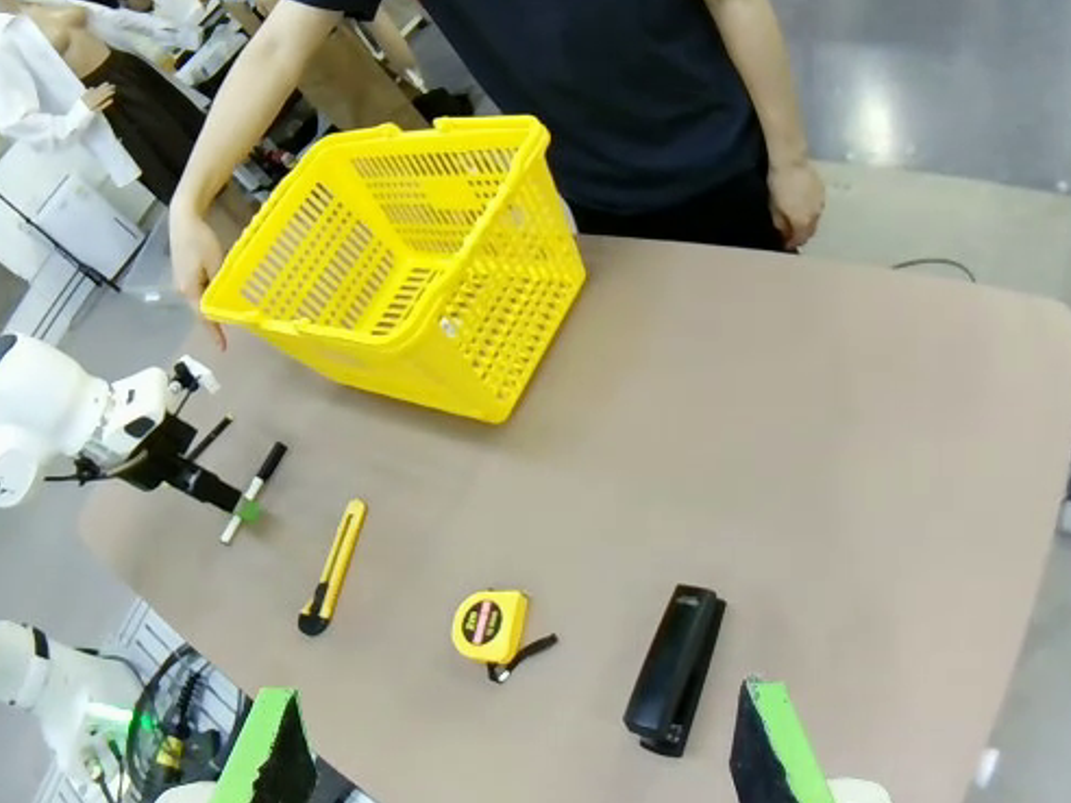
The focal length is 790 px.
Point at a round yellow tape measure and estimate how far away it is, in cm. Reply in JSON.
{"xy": [490, 621], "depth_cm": 63.7}
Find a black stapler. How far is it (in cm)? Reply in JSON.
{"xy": [658, 714], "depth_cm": 50.0}
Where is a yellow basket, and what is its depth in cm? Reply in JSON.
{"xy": [373, 294], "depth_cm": 93.8}
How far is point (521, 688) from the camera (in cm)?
61.4
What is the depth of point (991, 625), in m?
0.460
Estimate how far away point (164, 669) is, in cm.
102.8
